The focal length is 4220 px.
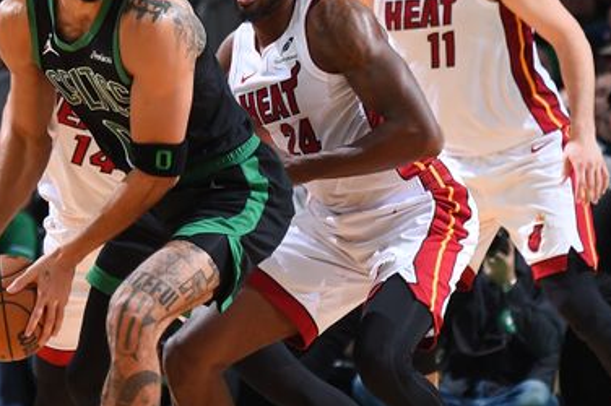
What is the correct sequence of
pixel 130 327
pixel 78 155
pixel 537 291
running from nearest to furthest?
pixel 130 327
pixel 78 155
pixel 537 291

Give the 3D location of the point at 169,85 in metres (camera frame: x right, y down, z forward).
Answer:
(-0.30, -0.26, 9.44)

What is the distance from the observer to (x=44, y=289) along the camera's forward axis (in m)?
9.67

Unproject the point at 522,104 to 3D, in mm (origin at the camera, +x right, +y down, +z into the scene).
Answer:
(662, -300, 12884)

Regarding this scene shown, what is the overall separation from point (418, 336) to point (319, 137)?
666 mm

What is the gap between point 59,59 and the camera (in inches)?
383

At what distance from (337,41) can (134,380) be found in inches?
54.7

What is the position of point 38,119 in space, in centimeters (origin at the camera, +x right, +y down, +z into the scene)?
(-64, -20, 1012)

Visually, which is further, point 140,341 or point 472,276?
point 472,276

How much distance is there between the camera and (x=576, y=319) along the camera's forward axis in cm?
1259

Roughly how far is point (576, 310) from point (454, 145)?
0.73 metres

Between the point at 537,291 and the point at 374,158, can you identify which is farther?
the point at 537,291

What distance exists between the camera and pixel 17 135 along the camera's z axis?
1015 cm

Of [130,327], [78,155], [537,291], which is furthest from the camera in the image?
[537,291]

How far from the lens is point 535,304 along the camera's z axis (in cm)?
1744

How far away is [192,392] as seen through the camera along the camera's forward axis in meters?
9.90

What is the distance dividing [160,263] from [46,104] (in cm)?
80

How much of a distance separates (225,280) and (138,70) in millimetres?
603

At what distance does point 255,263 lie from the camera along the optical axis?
32.9ft

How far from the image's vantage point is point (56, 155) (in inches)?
465

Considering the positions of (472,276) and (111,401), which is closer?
(111,401)

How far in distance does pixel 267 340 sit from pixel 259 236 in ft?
1.31

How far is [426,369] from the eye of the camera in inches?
548
